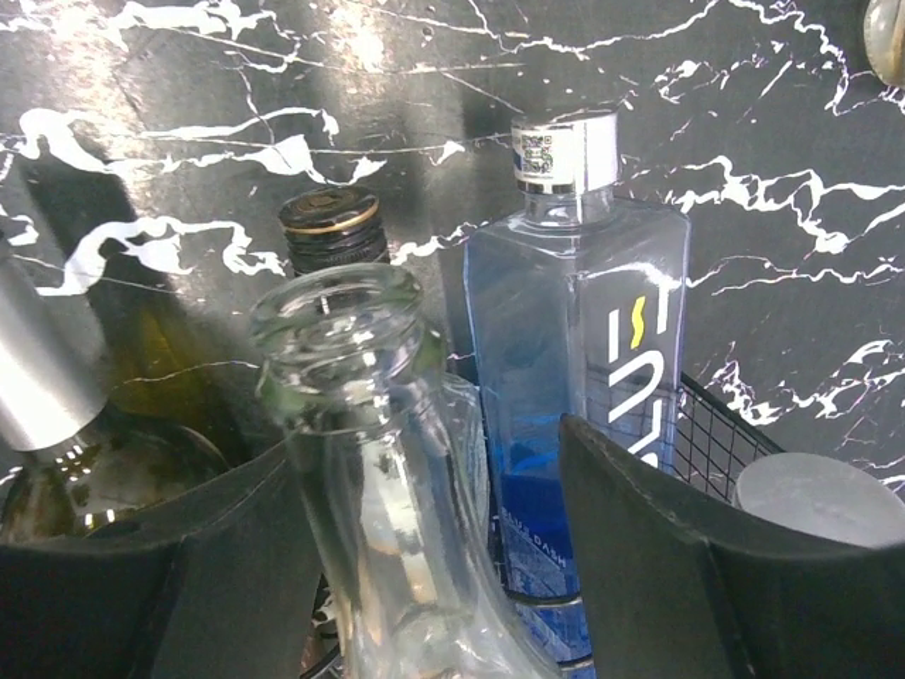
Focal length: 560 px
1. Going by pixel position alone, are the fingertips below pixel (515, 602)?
no
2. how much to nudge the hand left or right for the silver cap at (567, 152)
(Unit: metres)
0.035 metres right
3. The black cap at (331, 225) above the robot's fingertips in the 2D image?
yes
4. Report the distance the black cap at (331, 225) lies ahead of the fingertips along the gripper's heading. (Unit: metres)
roughly 0.040 metres
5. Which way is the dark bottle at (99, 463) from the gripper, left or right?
left
